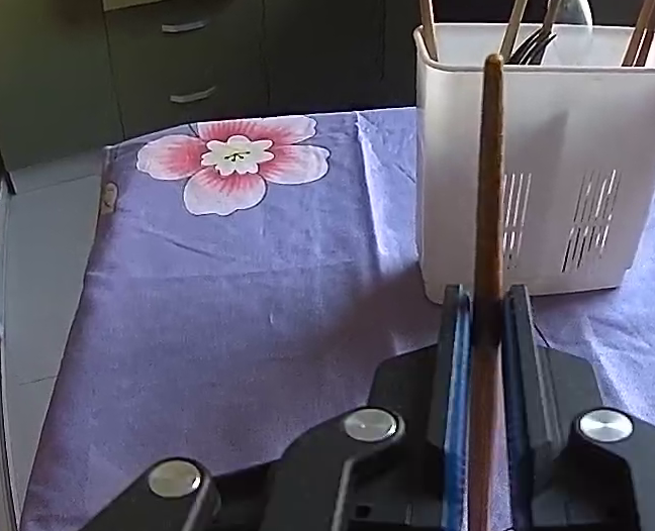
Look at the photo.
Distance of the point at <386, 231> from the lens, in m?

around 0.435 m

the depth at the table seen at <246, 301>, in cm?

around 39.0 cm

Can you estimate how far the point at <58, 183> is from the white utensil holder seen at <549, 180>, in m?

around 1.820 m

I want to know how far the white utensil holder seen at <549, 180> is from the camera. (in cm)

around 31.2 cm

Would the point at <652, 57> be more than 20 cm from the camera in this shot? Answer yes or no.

yes

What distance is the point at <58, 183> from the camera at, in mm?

around 1835 mm

